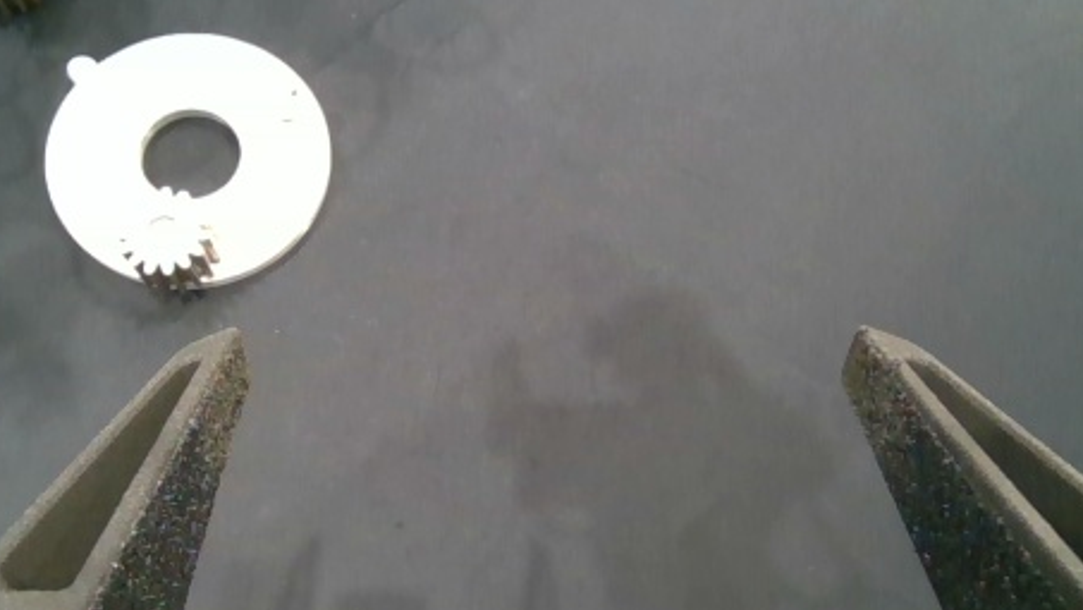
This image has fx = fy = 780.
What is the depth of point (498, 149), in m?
0.411
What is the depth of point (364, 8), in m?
0.424
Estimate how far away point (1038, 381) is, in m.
0.408
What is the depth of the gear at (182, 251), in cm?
35.6
